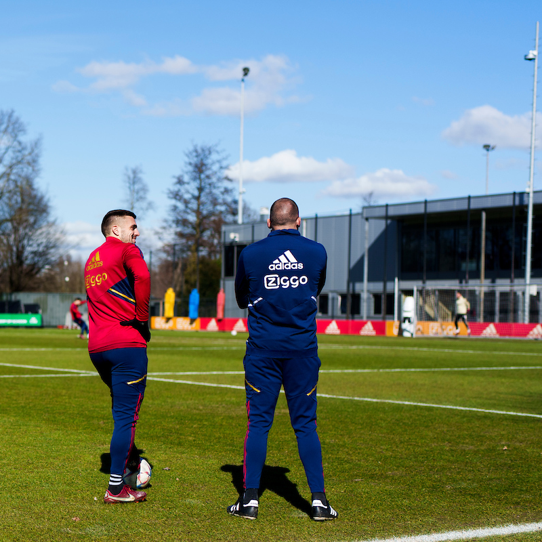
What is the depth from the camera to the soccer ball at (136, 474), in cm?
521.5
